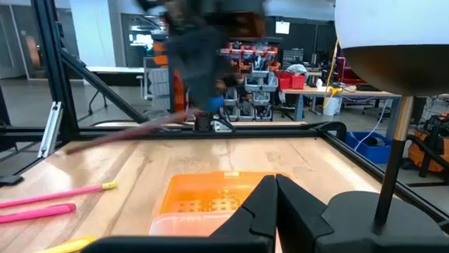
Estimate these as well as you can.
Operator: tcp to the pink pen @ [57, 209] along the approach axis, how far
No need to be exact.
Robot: That'd be 222 mm.
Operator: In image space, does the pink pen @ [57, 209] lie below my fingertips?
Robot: Yes.
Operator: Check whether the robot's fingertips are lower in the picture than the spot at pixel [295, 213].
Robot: No.
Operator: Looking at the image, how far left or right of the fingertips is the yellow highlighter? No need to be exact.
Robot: Maybe 233 mm left.
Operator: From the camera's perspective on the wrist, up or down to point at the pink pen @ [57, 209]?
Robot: Nudge it down.
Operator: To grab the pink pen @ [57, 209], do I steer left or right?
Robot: Should be left.
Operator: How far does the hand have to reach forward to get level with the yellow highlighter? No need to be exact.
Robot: The yellow highlighter is 150 mm ahead.
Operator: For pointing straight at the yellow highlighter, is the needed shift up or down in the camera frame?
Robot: Down in the wrist-cam view.
